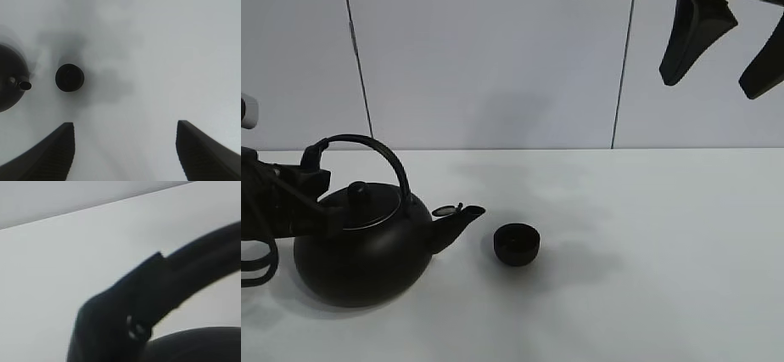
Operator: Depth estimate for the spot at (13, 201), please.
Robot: 18.6 in
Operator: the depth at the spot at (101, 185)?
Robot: 19.5 in
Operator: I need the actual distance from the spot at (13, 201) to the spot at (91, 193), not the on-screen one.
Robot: 2.8 in
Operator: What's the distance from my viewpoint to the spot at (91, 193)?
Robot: 19.5 in
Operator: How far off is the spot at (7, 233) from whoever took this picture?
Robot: 18.1 in
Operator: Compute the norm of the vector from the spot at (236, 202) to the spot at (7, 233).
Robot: 7.7 in
